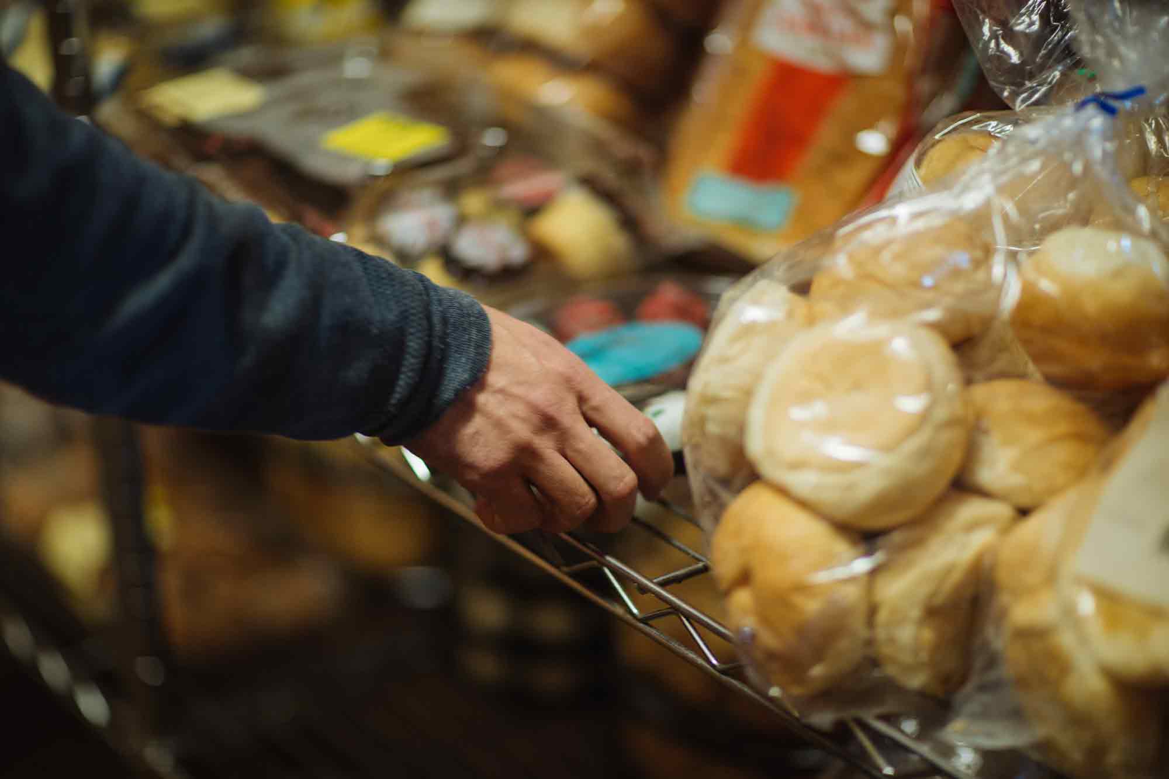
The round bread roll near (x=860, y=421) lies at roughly 72.6 cm from the camera.
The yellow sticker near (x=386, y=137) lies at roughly 125.2 cm from the camera.
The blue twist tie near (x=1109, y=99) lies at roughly 75.8 cm from the camera.
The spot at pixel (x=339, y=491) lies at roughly 151.5 cm from the camera.
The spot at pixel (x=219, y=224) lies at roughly 77.0 cm from the camera.
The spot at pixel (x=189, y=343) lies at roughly 77.1 cm from the camera.
